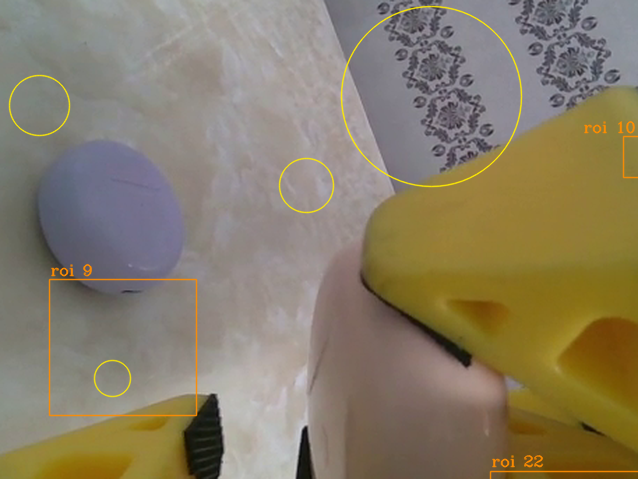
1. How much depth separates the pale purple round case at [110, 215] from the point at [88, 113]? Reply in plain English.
Something like 3.5cm.
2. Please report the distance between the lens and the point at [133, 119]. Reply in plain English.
About 21.8cm.
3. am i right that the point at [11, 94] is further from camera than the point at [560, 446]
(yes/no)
yes
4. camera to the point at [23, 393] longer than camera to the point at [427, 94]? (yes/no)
no
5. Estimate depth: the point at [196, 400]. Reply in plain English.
Estimated at 8.8cm.
